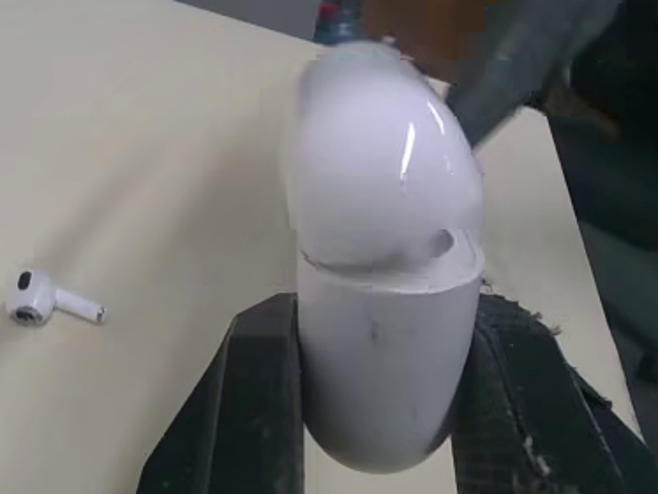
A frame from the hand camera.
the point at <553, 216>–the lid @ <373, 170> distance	13.9 inches
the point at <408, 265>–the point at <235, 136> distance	12.1 inches
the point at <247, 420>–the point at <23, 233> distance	8.1 inches
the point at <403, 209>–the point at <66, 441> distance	5.6 inches
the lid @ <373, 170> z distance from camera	2.6 inches
